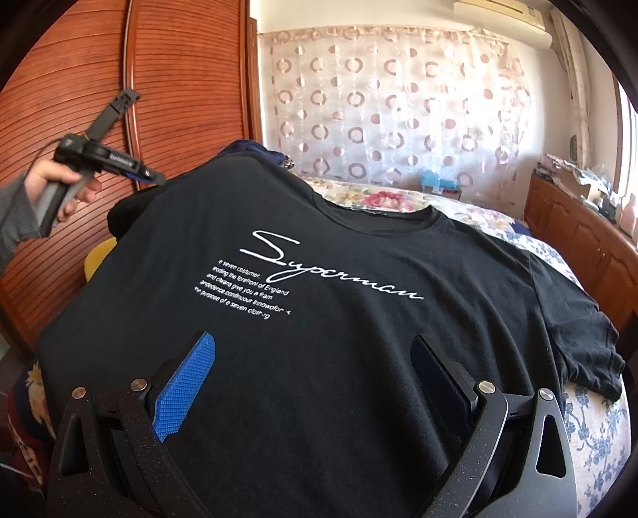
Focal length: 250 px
How far off is the surface at <348, 213> from the surface at <175, 254>, in m?
Estimated: 0.246 m.
which one is more distant the surface at <175, 254> or the surface at <344, 403>
The surface at <175, 254> is deeper.
What depth does the camera see the surface at <386, 266> at, in m?
Somewhere near 0.253 m.
How much further away from here is the surface at <271, 203> than the surface at <282, 366>, in m?
That's about 0.167 m.
